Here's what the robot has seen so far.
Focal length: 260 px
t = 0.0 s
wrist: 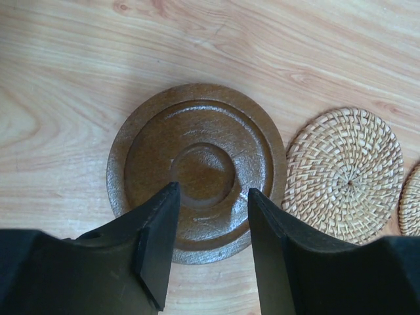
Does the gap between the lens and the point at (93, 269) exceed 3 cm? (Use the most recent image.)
Yes
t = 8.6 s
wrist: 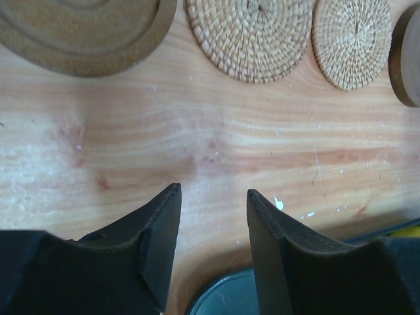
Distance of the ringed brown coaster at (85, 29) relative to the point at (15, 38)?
Approximately 3.3 cm.
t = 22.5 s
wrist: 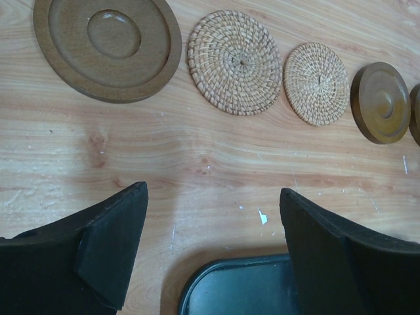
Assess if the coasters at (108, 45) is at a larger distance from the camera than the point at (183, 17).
No
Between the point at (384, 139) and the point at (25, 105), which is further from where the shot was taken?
The point at (384, 139) is farther.
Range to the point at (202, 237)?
Depth: 23.1 cm.
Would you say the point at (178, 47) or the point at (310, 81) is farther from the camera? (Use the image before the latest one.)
The point at (310, 81) is the farther one.
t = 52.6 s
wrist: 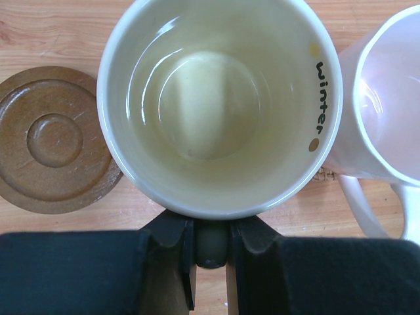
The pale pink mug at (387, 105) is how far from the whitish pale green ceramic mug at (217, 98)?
The distance is about 13.9 cm.
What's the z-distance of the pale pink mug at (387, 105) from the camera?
19.1 cm, roughly.
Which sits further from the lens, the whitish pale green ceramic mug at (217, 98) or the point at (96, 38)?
the point at (96, 38)
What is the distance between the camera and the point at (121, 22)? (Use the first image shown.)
Roughly 14.1 cm.
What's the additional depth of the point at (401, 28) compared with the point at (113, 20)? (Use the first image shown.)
Close to 4.9 cm.
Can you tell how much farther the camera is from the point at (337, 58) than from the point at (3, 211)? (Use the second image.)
The gap is 8.3 cm.
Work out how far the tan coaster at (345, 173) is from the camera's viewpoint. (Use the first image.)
18.5 cm, roughly.
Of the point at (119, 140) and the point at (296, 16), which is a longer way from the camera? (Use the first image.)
The point at (296, 16) is further away.
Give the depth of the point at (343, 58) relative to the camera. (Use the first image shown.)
Depth: 17.9 cm.
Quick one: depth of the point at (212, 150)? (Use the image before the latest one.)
It's roughly 24.1 cm from the lens.
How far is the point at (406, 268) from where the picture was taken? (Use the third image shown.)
Maybe 5.0 cm.
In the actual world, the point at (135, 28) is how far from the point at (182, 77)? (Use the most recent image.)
That's roughly 4.9 cm.
